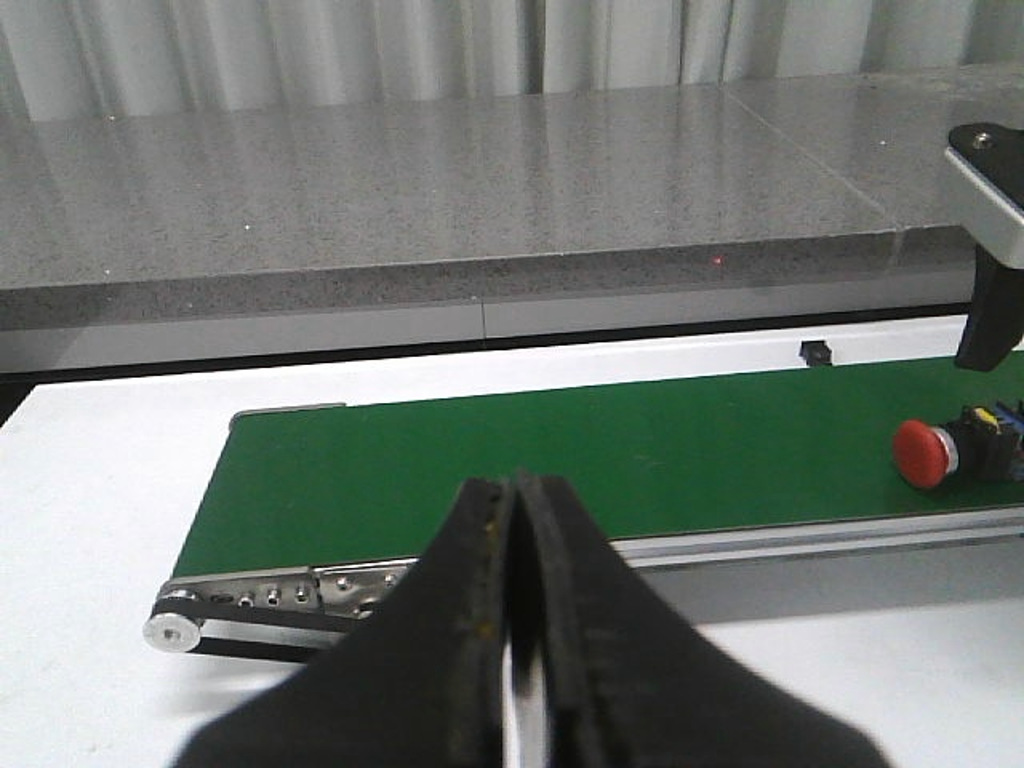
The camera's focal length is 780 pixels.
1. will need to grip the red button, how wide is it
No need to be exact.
Around 0.03 m.
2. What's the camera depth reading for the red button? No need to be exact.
Around 0.43 m.
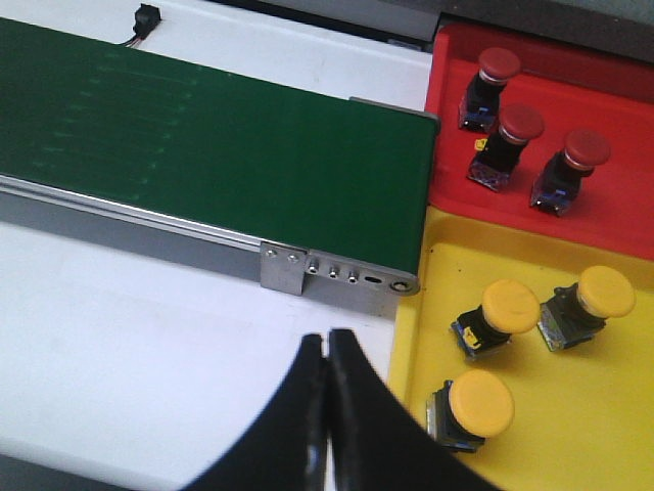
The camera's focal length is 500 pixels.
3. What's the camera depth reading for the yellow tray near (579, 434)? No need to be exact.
Around 0.36 m.
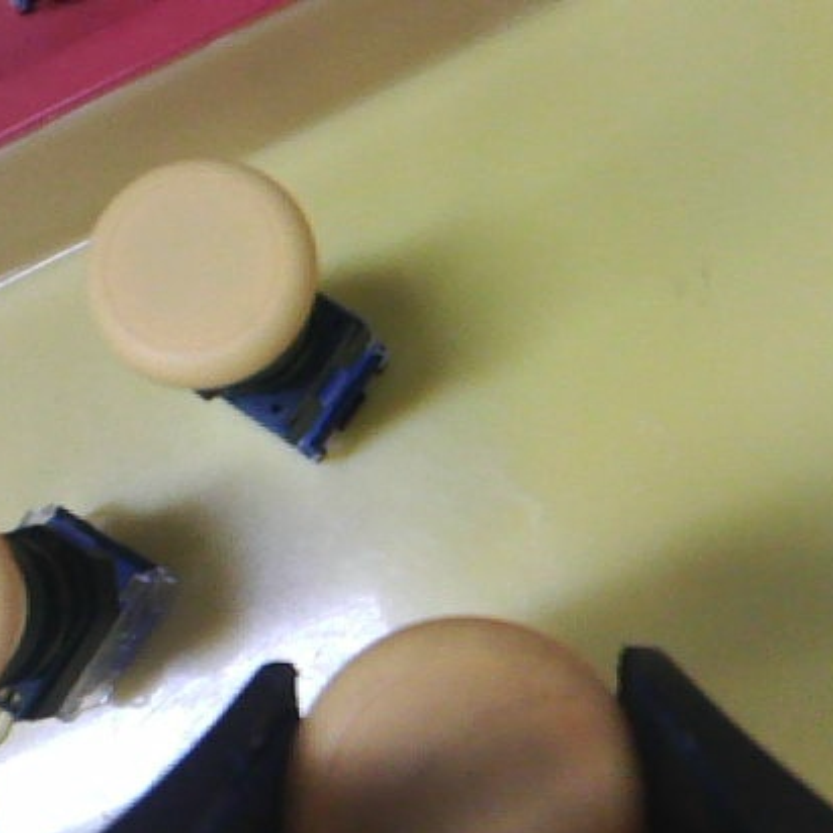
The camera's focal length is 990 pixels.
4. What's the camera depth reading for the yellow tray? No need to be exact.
Around 0.24 m.
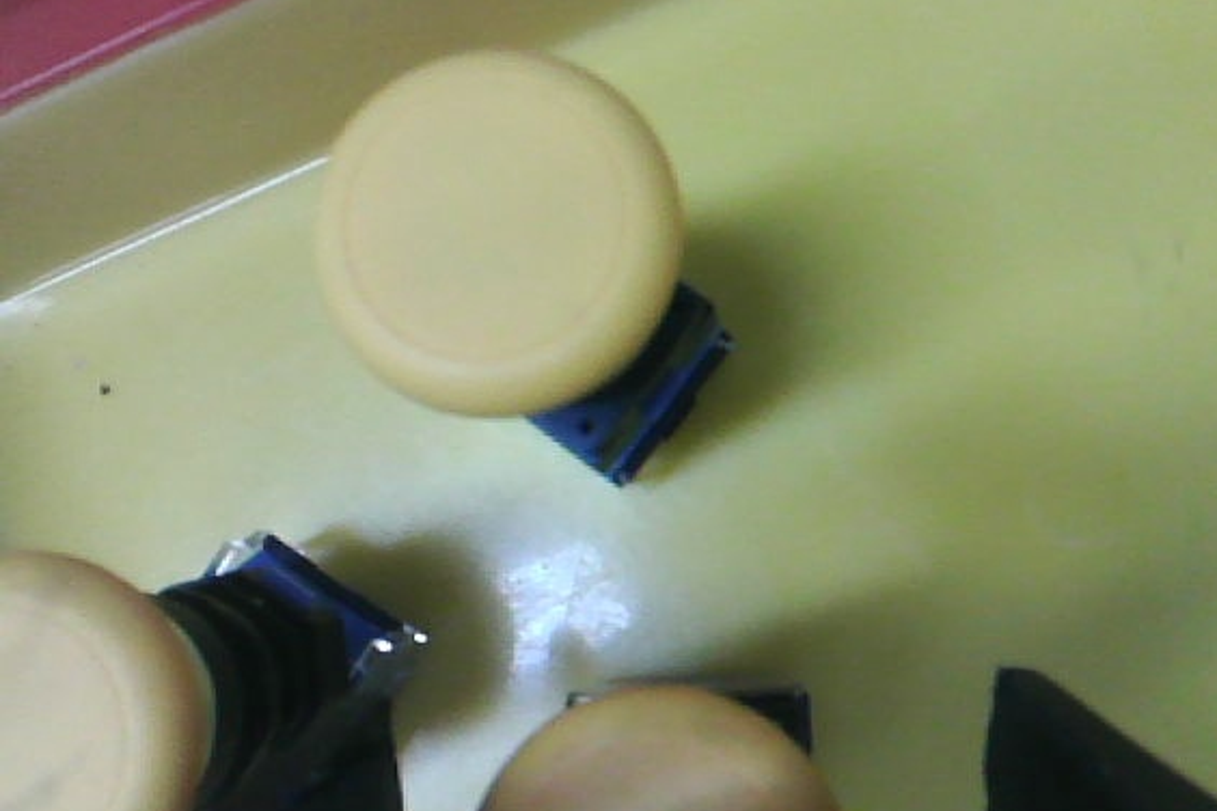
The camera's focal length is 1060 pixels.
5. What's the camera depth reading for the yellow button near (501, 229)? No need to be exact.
Around 0.11 m.
